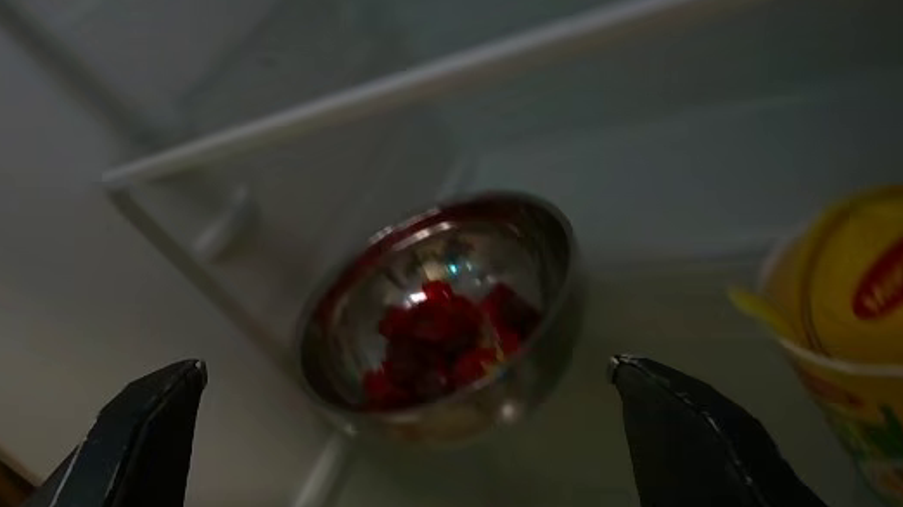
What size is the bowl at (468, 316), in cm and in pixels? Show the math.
Real span: about 15.6 cm
Edge pixels: (305, 381), (580, 273)
Span in the image = sqrt((580 - 305)^2 + (381 - 273)^2) = 295 px
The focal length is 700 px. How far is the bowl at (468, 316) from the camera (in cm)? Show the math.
Depth = focal length * real span / span in the image = 700 * 15.6 / 295 = 37.0 cm
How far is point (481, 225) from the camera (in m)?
0.408
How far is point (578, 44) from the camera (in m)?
0.188
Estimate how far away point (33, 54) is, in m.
0.324
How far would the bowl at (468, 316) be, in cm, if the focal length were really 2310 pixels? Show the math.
Depth = focal length * real span / span in the image = 2310 * 15.6 / 295 = 122.2 cm
